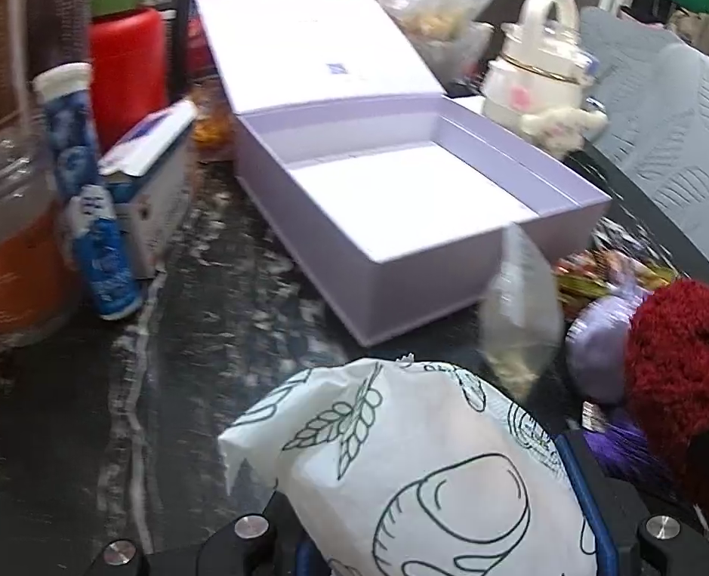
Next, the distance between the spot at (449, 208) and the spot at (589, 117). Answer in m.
0.169
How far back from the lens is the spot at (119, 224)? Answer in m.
0.261
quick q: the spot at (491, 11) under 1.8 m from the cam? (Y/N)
N
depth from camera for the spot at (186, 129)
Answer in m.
0.317
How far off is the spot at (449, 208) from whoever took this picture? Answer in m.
0.380
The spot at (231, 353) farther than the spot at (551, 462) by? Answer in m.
0.167
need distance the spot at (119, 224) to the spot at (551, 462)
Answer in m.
0.269
